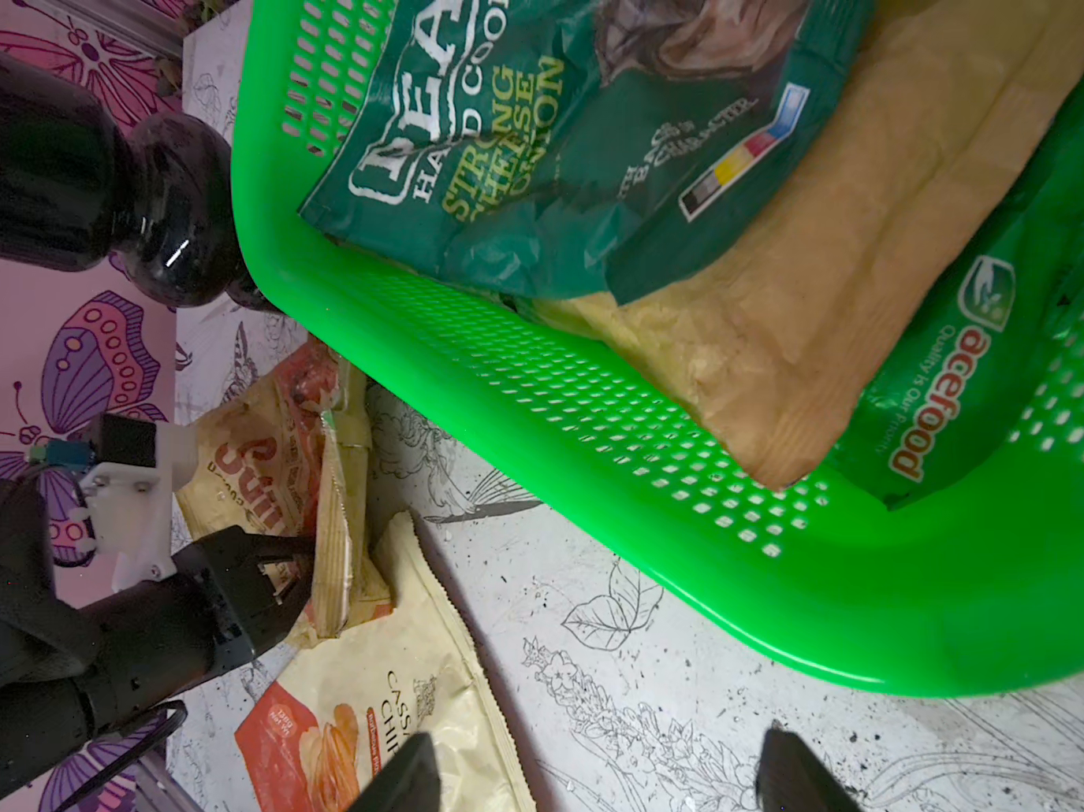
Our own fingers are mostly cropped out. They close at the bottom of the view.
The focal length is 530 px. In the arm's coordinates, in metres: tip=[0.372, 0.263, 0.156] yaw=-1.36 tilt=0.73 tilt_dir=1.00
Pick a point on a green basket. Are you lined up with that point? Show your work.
Green basket: at (759, 588)
Spot straight below the gripper: (797, 605)
Offset right in the picture ≈ 0.013 m, ignoring height (the point only appears left of the landing spot because of the viewpoint)
Offset up in the picture ≈ 0.024 m
Picture right, in the arm's axes = (cos(yaw), sin(yaw)) = (cos(-1.36), sin(-1.36)) = (0.209, -0.978)
Picture up, in the arm's axes = (-sin(yaw), cos(yaw)) = (0.978, 0.209)
Move = offset right · picture right + offset up · picture up = 0.013 · (0.209, -0.978) + 0.024 · (0.978, 0.209) = (0.026, -0.008) m
Target = tip + move = (0.372, 0.263) + (0.026, -0.008) = (0.398, 0.255) m
Distance to move = √(0.026² + (-0.008)²) = 0.027 m
Lined up (within 0.02 m)? 0.027 ≥ 0.02, so no
